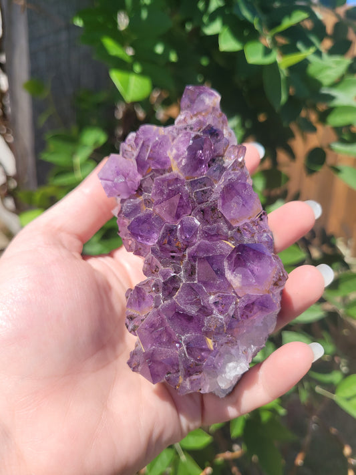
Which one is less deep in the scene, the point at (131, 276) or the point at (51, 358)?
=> The point at (51, 358).
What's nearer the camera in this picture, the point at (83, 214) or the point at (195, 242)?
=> The point at (195, 242).
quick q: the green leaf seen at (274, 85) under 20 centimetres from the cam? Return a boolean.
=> False
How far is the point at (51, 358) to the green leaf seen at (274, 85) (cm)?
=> 25.5 centimetres.
